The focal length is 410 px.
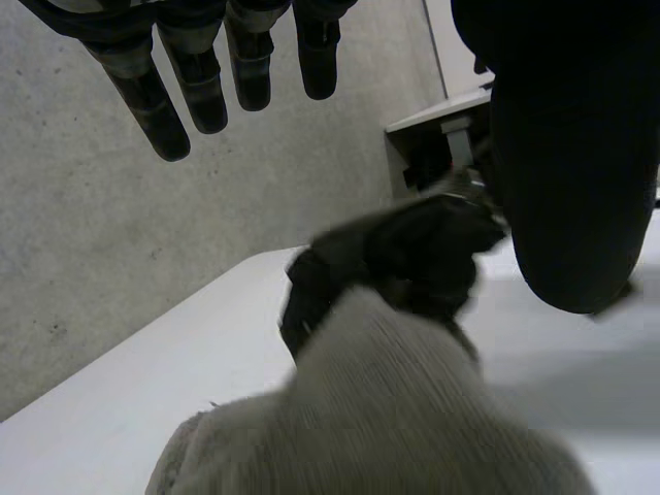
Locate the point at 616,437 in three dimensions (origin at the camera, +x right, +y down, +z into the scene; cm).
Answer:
(16.4, 10.8, 23.1)

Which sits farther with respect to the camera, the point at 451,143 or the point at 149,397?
the point at 451,143

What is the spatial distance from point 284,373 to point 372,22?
1749 millimetres

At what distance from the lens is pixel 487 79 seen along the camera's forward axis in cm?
233.9

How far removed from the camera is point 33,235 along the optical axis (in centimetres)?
59.7

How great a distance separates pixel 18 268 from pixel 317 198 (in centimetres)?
79.7

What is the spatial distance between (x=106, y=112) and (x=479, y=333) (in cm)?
71.1

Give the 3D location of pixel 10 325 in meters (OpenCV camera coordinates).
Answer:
(-0.449, 0.104, 0.562)

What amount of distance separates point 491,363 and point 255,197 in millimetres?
784

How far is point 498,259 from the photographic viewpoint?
498mm

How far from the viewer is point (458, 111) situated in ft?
5.079

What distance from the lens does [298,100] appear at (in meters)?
1.210

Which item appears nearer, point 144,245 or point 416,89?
point 144,245

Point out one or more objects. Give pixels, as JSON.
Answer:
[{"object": "cloth", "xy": [382, 413]}]

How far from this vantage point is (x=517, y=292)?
1.365 feet

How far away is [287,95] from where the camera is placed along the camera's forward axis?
46.01 inches

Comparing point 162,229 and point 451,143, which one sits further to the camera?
point 451,143

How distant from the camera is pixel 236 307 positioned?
646 mm
